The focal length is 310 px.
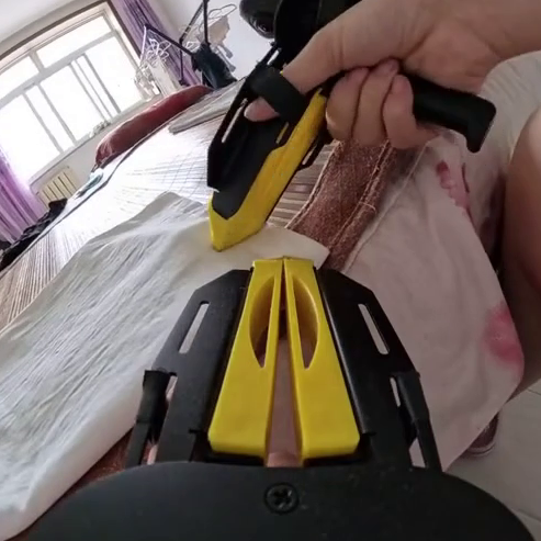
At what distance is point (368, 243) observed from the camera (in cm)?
23.8

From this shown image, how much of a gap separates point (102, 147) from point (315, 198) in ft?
6.75

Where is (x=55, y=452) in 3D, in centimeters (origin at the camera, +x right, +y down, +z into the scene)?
(-17.4, 14.7, 18.9)

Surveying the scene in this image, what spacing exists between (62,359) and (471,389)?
1.332ft

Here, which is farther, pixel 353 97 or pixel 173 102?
pixel 173 102

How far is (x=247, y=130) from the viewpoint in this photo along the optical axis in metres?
0.22

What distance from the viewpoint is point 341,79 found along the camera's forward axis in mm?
191

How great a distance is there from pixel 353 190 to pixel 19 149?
5.83 meters

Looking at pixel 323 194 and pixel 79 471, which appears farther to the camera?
pixel 323 194

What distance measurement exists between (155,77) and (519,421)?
4.85 metres

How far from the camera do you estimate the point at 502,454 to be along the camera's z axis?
1.907ft

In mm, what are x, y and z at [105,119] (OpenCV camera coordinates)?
(-2871, -2587, 4540)

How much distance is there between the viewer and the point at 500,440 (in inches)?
23.79

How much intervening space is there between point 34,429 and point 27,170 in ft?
18.49

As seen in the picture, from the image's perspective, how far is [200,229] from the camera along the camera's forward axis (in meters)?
0.32

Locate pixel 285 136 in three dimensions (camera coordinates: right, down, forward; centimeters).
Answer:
(1.1, -9.7, 21.0)

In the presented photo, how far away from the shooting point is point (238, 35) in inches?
151.68

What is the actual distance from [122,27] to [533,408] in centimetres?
640.2

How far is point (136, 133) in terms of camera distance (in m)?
1.72

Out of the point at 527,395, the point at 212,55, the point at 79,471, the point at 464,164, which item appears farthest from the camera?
the point at 212,55

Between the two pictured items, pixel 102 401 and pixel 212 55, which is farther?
pixel 212 55

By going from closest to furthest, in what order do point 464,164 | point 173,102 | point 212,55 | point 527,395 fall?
point 464,164
point 527,395
point 173,102
point 212,55

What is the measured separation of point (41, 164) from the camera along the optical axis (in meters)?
4.14
